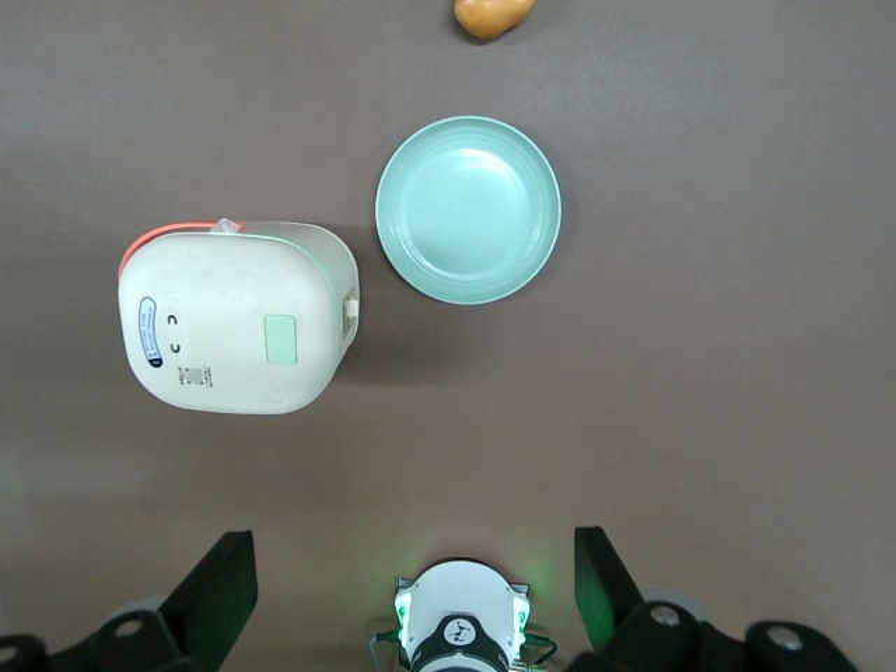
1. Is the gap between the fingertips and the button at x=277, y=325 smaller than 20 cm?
No
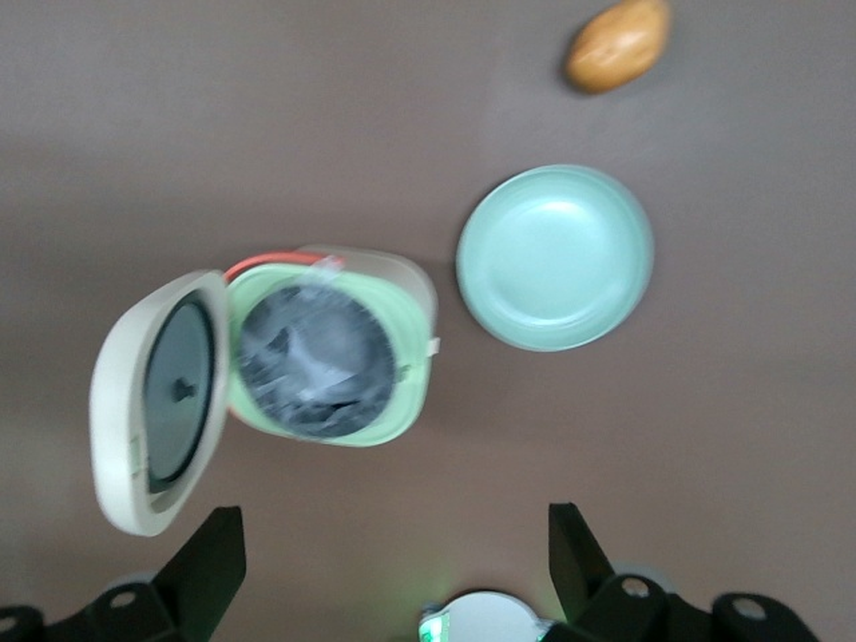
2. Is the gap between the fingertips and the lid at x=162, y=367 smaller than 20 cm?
No
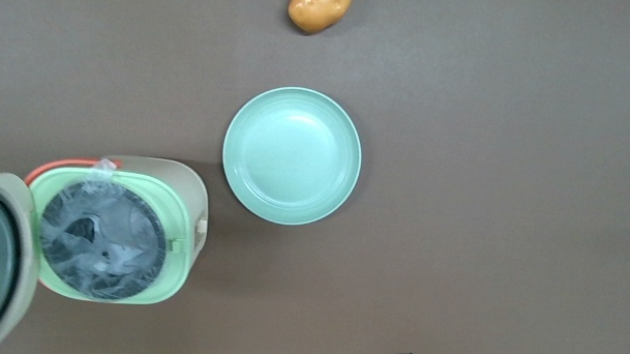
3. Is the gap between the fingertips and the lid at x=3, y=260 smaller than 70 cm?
Yes
